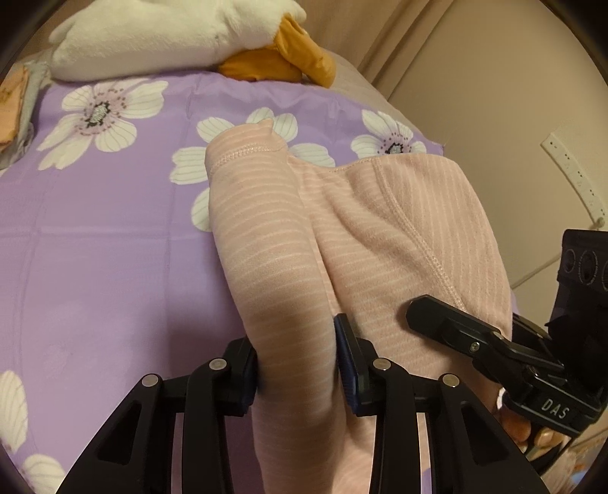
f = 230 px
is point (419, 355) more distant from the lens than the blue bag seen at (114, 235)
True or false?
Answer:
no blue bag in this image
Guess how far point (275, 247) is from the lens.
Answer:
99 millimeters
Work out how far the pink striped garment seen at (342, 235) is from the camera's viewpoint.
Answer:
139 millimeters
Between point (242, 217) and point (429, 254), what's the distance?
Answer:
95 millimeters
